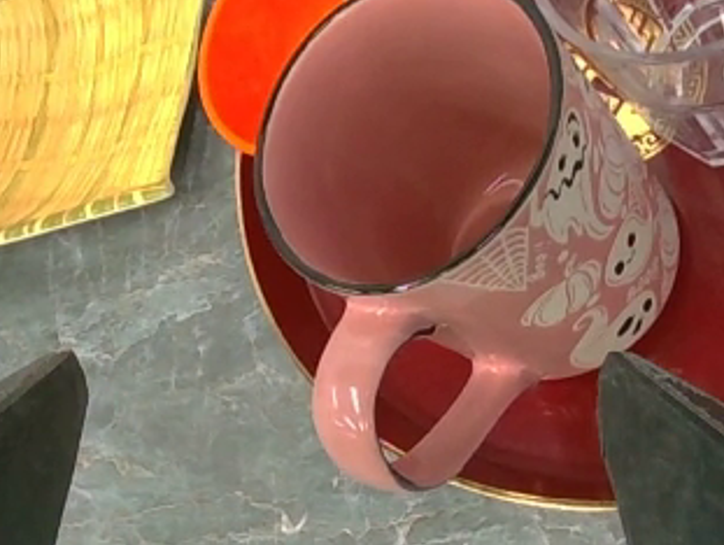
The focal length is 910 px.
the point at (520, 57) depth from viewpoint - 23 centimeters
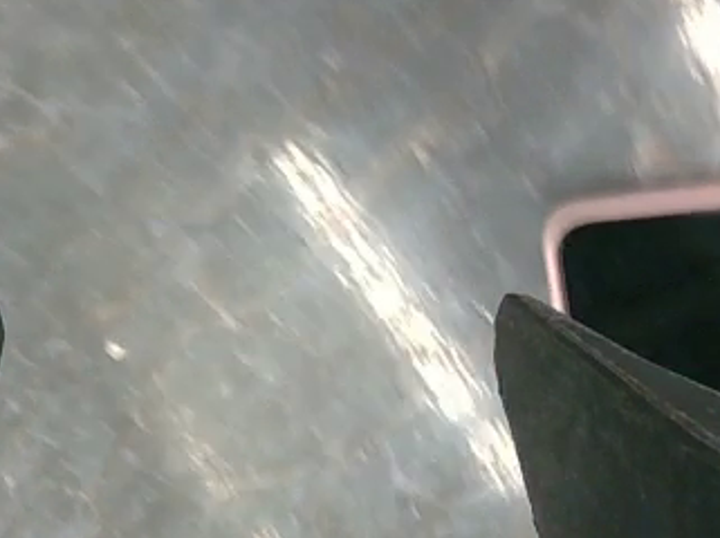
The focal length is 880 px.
the point at (41, 169) depth from viewpoint - 35 centimeters
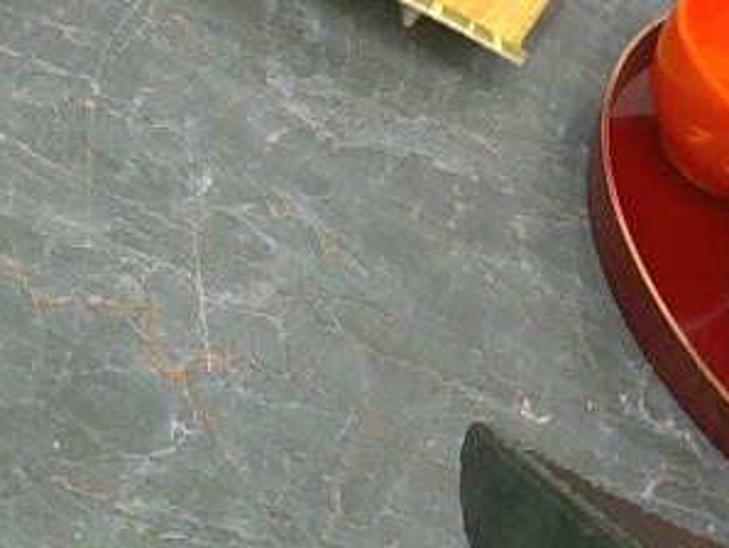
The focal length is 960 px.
the point at (40, 267) depth from viewpoint - 31 centimeters
